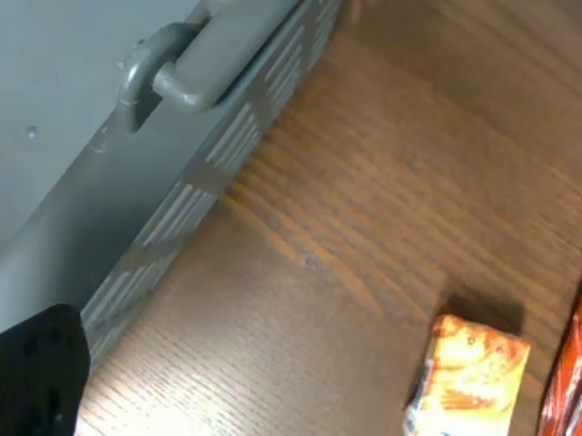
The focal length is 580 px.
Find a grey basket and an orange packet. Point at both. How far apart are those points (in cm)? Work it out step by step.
Grey basket: at (56, 29), depth ≈ 33.4 cm
Orange packet: at (461, 410), depth ≈ 32.1 cm
Gap in the image plane ≈ 31.6 cm
Depth gap = 33.4 − 32.1 = 1.3 cm
Total distance = √(gap in the image plane² + depth gap²) = √(31.6² + 1.3²) = 31.6 cm
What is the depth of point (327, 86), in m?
0.39
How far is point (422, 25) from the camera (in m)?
0.40
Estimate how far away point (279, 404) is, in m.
0.35
